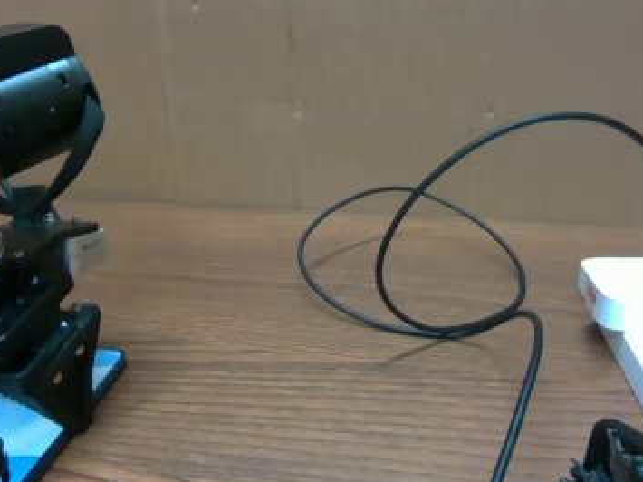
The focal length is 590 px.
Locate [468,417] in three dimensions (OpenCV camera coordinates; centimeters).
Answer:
(8.7, 10.6, 35.6)

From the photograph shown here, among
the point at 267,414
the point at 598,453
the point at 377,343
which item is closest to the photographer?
the point at 598,453

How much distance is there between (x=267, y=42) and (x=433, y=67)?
166mm

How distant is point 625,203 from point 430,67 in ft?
0.755

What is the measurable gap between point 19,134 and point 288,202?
39.5 cm

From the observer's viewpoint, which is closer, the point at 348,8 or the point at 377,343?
the point at 377,343

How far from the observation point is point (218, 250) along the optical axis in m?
0.570

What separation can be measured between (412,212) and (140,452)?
14.88 inches

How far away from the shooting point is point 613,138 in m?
0.551

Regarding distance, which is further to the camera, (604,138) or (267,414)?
(604,138)

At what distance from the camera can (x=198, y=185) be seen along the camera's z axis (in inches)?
26.59

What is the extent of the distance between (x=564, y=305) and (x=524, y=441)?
0.156m

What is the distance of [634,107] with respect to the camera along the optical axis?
1.758 feet

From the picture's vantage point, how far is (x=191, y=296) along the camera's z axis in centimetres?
49.7

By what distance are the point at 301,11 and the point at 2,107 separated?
1.174 ft

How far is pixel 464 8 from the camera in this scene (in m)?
0.531

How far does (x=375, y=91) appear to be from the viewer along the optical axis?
22.87 inches

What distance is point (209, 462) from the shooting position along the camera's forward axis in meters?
0.331

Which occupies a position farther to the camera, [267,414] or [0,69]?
[267,414]

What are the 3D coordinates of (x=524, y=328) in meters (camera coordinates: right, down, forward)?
(0.147, 0.064, 0.435)

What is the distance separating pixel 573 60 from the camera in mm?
530

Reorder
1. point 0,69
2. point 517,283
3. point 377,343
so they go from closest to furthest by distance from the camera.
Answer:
point 0,69, point 377,343, point 517,283

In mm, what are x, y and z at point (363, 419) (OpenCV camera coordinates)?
(25, 108, 358)
